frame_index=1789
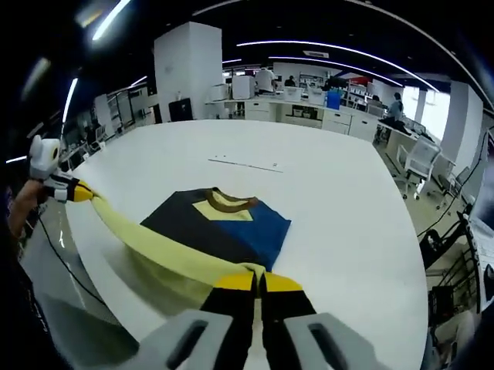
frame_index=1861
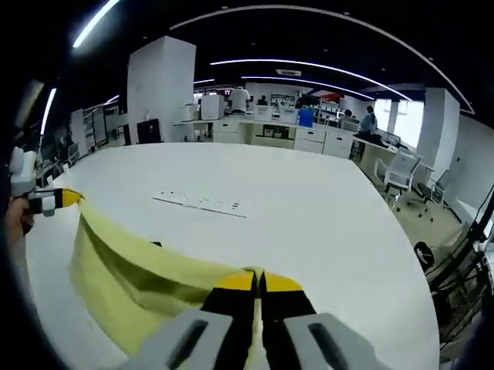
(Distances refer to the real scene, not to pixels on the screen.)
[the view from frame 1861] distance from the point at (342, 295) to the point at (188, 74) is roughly 3655 mm
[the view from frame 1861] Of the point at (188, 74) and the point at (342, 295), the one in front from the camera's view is the point at (342, 295).
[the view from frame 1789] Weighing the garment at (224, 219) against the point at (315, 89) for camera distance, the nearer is the garment at (224, 219).
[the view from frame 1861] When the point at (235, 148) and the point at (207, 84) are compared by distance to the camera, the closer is the point at (235, 148).
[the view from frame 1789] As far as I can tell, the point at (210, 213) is 371 mm from the camera.
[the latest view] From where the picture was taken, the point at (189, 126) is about 2554 mm away.
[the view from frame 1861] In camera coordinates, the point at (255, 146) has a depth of 877 mm.
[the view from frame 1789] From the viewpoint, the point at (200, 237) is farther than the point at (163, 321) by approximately 133 mm.
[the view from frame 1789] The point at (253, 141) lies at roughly 729 mm from the camera.
